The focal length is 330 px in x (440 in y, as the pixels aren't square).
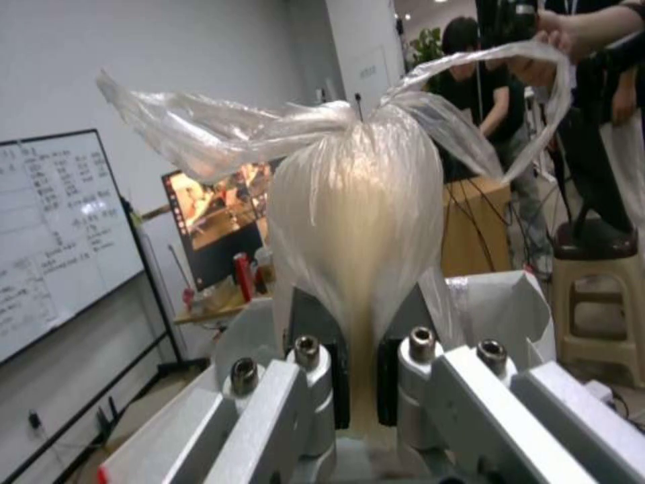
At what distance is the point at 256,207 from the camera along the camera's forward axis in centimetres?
136.9

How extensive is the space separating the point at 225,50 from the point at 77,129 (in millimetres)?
2172

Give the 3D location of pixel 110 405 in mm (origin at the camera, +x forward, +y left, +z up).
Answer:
(2411, 1556, -886)

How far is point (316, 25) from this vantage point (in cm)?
548.2

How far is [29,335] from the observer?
1.854 metres

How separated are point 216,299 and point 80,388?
1.638 metres

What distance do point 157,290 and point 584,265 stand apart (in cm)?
283.9

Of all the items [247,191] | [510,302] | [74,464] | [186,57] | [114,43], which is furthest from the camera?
[186,57]

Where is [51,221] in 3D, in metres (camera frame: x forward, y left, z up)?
(2.013, 1.667, 0.114)

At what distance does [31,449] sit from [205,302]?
5.212 feet

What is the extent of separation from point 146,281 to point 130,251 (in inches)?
15.11

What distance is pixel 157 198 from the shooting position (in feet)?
9.386

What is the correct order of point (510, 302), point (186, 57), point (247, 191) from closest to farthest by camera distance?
point (510, 302)
point (247, 191)
point (186, 57)

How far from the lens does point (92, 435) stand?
7.469 feet

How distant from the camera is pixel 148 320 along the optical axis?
2.825m

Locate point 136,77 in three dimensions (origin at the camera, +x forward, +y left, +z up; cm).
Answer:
(281.8, 159.7, 109.6)

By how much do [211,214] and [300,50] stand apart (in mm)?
5084

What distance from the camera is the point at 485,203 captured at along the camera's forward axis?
1434mm

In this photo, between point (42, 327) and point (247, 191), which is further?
point (42, 327)

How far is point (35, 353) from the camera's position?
6.626 feet

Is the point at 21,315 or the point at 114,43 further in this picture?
the point at 114,43

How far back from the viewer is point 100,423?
2331mm

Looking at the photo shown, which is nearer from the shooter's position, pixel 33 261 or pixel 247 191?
pixel 247 191
